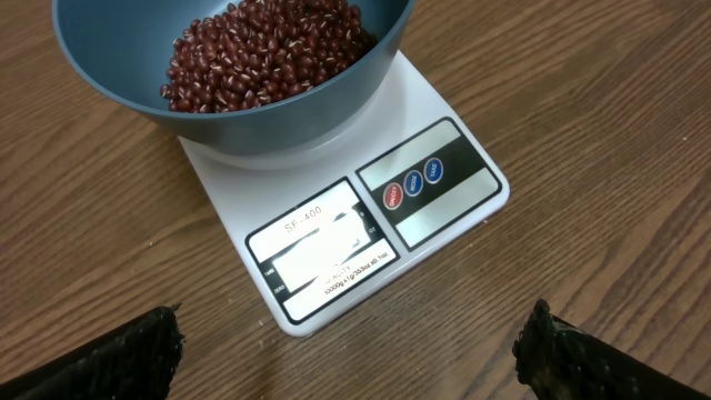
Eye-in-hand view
Reply with right or left: which side of the scale at (339,209) is the bowl at (117,33) on in the image?
Left.
I need to know whether the display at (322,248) is too wide for fingers that open to 0.1 metres. Is it?
No.
In the frame, which way do you look from the bowl at (117,33) to find the display: down or up?
Down.
Pick the display as your reference: is the bowl at (117,33) to the left or to the right in the frame?
Left.
Relative to where the scale at (339,209) is in the frame, is the bowl at (117,33) up or down?
Up.
